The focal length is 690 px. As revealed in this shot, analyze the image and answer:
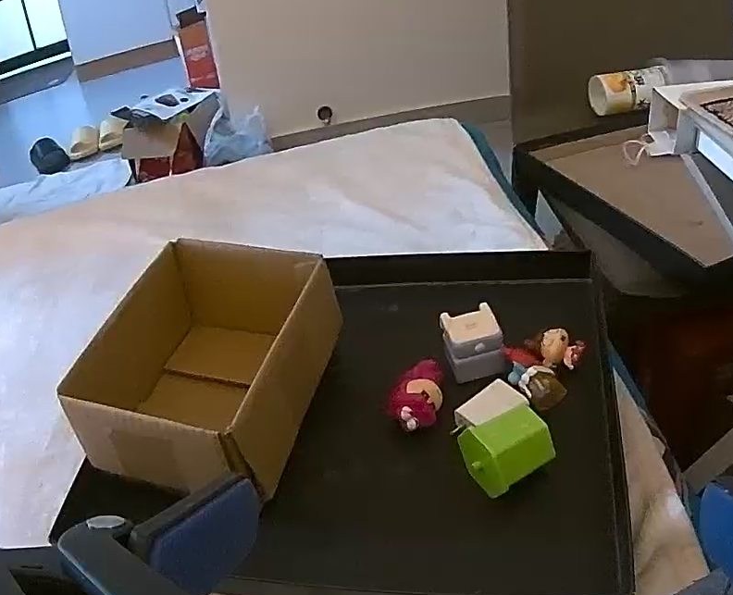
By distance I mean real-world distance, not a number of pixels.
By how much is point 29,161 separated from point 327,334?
197.6 centimetres

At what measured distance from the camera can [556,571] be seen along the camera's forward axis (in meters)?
0.393

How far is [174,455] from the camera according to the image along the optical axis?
0.434 m

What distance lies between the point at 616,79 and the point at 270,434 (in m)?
0.689

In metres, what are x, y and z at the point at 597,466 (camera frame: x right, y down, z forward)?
(0.157, 0.118, 0.446)

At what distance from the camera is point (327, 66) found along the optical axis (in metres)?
1.702

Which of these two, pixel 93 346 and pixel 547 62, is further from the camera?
pixel 547 62

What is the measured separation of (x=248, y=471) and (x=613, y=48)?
30.79 inches

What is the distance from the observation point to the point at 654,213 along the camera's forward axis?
2.304 feet

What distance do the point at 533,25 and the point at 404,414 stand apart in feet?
2.071

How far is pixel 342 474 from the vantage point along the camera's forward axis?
0.483 m

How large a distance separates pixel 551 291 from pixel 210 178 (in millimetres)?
482

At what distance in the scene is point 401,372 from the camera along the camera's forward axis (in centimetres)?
52.9

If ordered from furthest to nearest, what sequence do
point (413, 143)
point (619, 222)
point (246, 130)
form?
point (246, 130)
point (413, 143)
point (619, 222)

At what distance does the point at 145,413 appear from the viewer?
54.1 cm

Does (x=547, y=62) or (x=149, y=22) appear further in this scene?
(x=149, y=22)

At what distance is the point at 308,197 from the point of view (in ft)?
2.589

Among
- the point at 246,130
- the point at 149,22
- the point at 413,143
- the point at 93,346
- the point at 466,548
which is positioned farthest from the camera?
the point at 149,22

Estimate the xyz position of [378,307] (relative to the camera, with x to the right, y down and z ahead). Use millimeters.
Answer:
(11, 9, 619)

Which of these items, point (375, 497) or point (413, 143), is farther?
point (413, 143)

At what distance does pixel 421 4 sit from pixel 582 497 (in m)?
1.489

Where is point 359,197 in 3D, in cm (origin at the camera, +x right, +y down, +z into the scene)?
(-0.9, -11.2, 77.2)

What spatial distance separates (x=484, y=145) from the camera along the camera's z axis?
0.864 m
